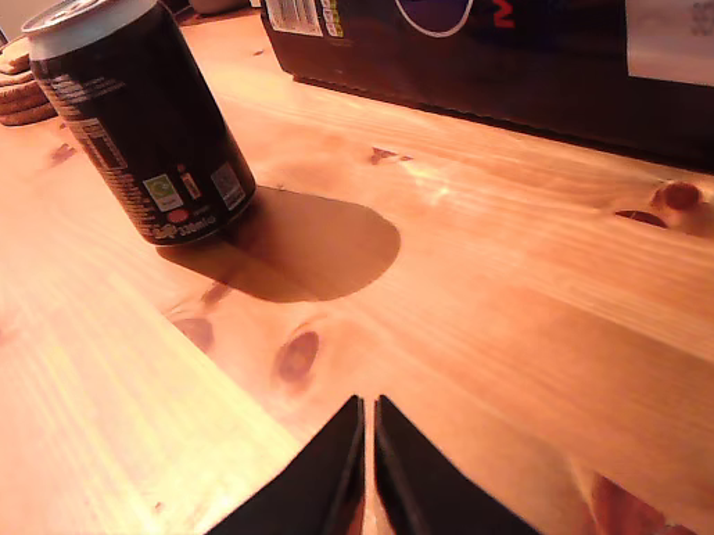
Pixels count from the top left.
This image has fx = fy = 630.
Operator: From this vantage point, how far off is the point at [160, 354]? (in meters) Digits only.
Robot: 0.255
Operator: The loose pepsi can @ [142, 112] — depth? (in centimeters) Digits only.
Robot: 26.8
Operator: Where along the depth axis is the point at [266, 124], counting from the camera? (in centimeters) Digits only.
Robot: 41.0
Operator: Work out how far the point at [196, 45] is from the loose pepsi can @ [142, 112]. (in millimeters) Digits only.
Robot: 383
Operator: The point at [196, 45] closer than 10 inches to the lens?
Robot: nope
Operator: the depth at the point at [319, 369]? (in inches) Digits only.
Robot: 8.6
